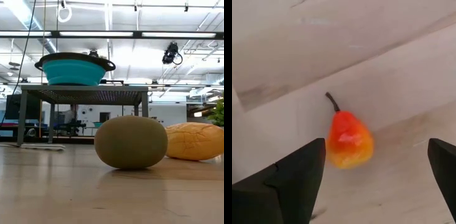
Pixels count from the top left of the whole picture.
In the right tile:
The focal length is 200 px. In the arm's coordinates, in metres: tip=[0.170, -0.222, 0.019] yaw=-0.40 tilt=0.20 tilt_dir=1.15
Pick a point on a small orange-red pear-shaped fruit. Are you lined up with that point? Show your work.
Small orange-red pear-shaped fruit: at (348, 140)
Where the gripper would land: (374, 133)
Gap right in the picture ≈ -0.016 m
Gap up in the picture ≈ 0.003 m
Picture right, in the arm's axes = (cos(yaw), sin(yaw)) = (cos(-0.40), sin(-0.40)) = (0.921, -0.389)
Picture up, in the arm's axes = (-sin(yaw), cos(yaw)) = (0.389, 0.921)
Move = gap right × picture right + gap up × picture up = -0.016 × (0.921, -0.389) + 0.003 × (0.389, 0.921) = (-0.014, 0.009) m
Goal = tip + move = (0.170, -0.222) + (-0.014, 0.009) = (0.156, -0.213) m
Distance to move = √((-0.014)² + 0.009²) = 0.017 m
Lined up (within 0.02 m)? 0.017 < 0.02, so yes
